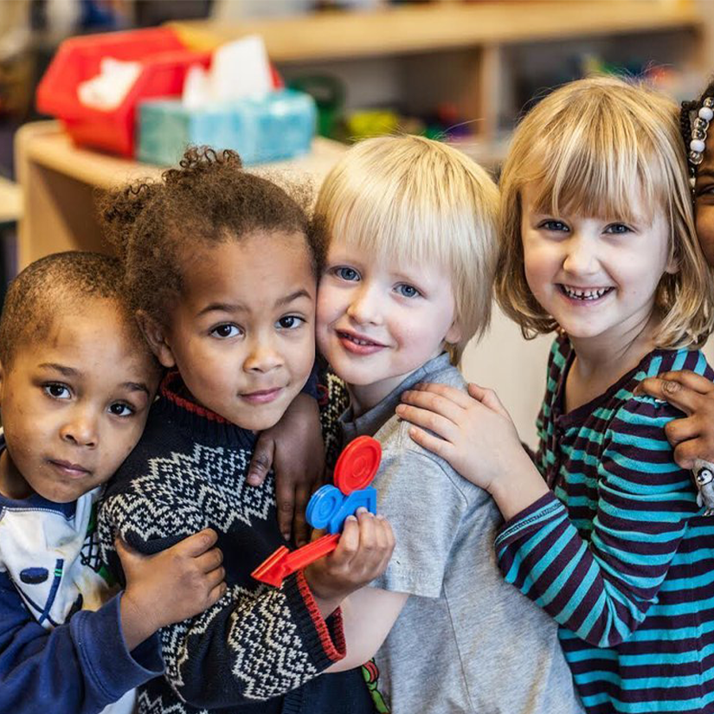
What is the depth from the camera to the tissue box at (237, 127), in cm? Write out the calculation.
Edges: (135, 139), (317, 121)
Real size across the view ≈ 30.2 cm
Apparent size = sqrt((317 - 135)^2 + (139 - 121)^2) = 183 px
Focal length ≈ 1310 px
Distance from the camera = focal length * real size / apparent size = 1310 * 30.2 / 183 = 216.2 cm
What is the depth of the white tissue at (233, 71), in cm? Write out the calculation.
Edges: (183, 85), (272, 71)
Real size across the view ≈ 15.0 cm
Apparent size = sqrt((272 - 183)^2 + (85 - 71)^2) = 90 px
Distance from the camera = focal length * real size / apparent size = 1310 * 15.0 / 90 = 218.3 cm
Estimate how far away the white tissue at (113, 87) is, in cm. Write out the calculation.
Edges: (123, 60), (91, 108)
Real size across the view ≈ 9.9 cm
Apparent size = sqrt((123 - 91)^2 + (108 - 60)^2) = 58 px
Distance from the camera = focal length * real size / apparent size = 1310 * 9.9 / 58 = 223.6 cm
